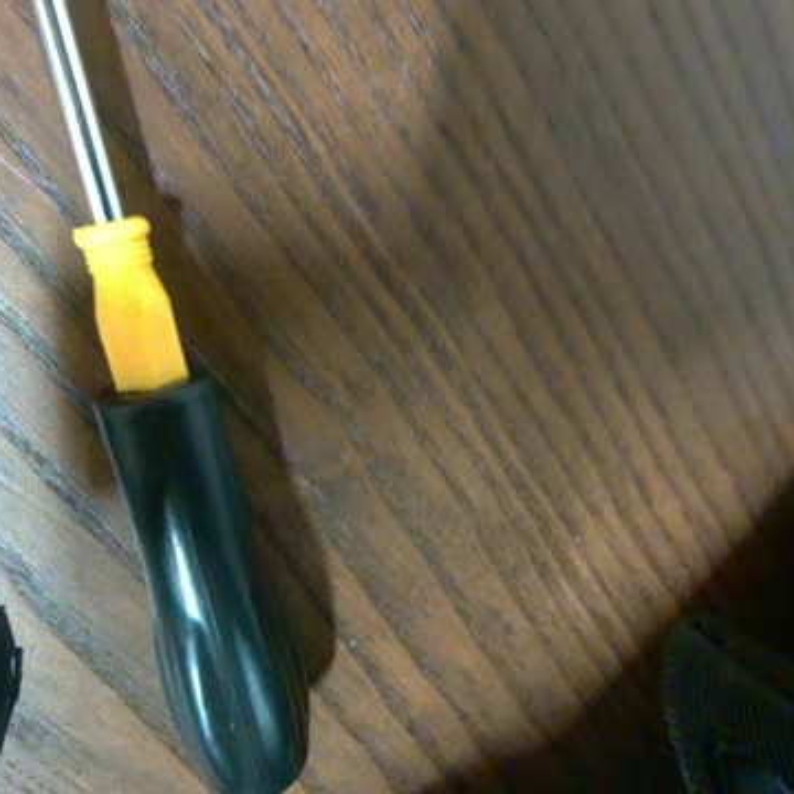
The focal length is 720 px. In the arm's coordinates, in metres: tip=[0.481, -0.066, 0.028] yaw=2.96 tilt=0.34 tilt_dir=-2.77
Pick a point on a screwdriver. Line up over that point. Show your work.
Screwdriver: pixel (230, 653)
Going straight down, the gripper lands at: (282, 530)
Gap right in the image ~ -0.012 m
Gap up in the image ~ -0.010 m
Image right, in the arm's axes = (cos(yaw), sin(yaw)) = (cos(2.96), sin(2.96)) = (-0.984, 0.181)
Image up, in the arm's axes = (-sin(yaw), cos(yaw)) = (-0.181, -0.984)
Move = gap right * image right + gap up * image up = -0.012 * (-0.984, 0.181) + (-0.010) * (-0.181, -0.984) = (0.014, 0.008) m
New position = tip + move = (0.481, -0.066) + (0.014, 0.008) = (0.495, -0.058) m
Distance to move = sqrt(0.014**2 + 0.008**2) = 0.016 m
Lined up before the move (within 0.02 m)? 0.016 < 0.02, so yes
